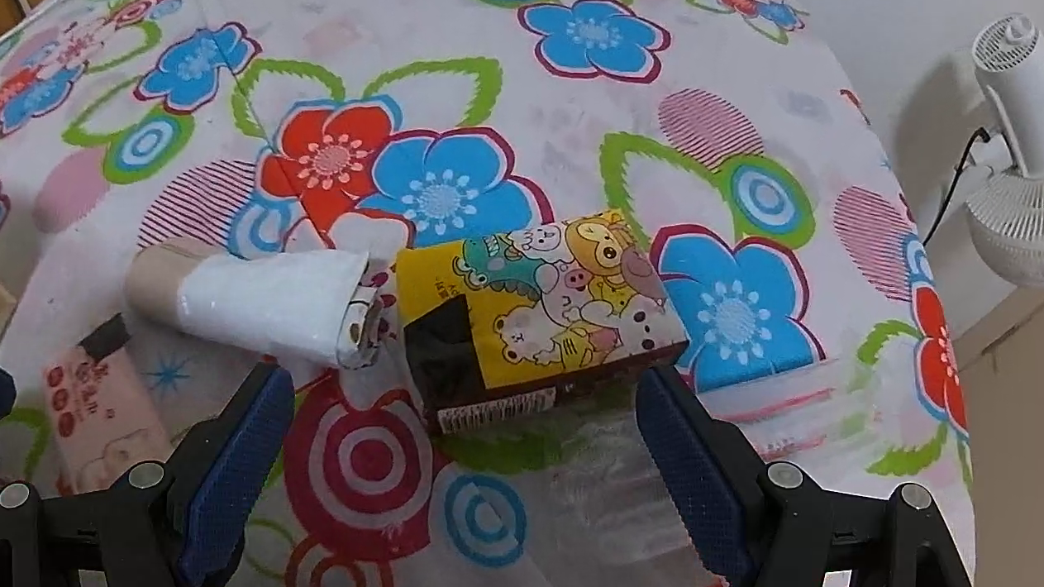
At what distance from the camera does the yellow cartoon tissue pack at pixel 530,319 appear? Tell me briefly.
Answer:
The depth of the yellow cartoon tissue pack at pixel 530,319 is 12.9 cm.
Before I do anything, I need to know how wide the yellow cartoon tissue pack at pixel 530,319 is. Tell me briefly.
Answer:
For the yellow cartoon tissue pack at pixel 530,319, the width is 4.9 cm.
